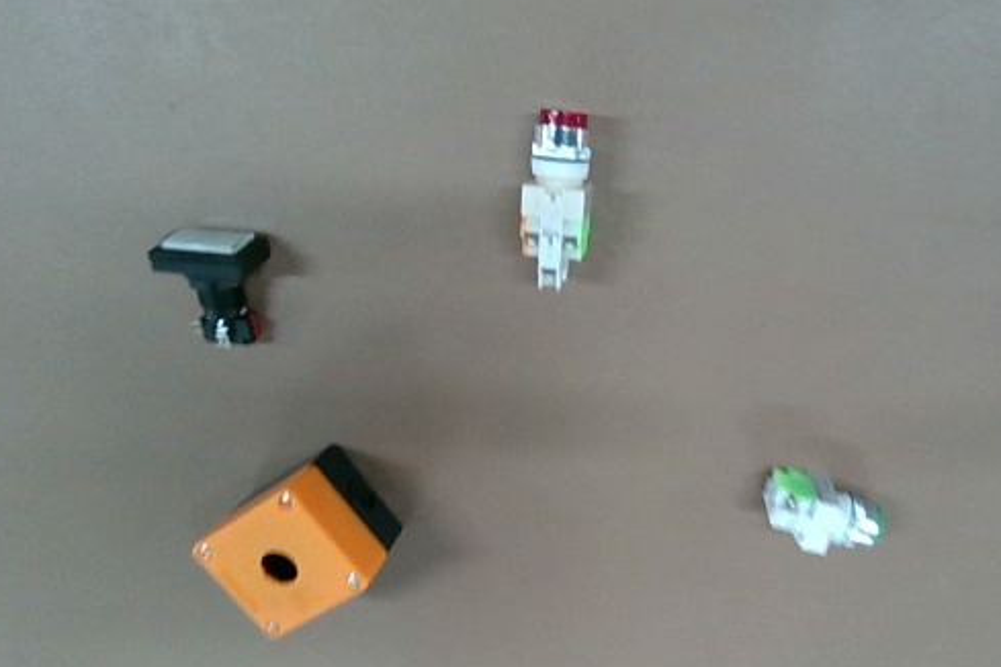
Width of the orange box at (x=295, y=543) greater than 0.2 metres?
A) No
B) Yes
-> A
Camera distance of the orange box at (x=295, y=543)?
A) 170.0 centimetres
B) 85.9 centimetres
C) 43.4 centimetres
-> C
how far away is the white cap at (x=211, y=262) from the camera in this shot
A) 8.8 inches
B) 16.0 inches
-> B
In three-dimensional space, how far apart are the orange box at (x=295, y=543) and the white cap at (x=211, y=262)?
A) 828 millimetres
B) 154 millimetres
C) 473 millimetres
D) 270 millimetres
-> B
